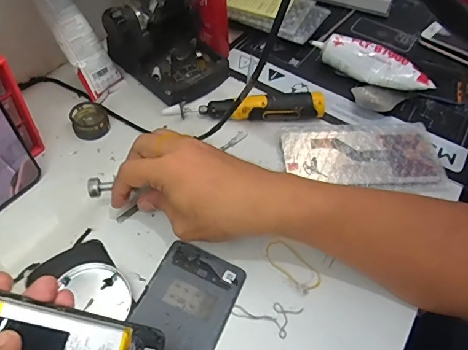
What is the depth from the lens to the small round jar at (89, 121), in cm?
45.9
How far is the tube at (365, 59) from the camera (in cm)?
52.8
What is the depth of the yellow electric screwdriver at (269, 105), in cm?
48.0
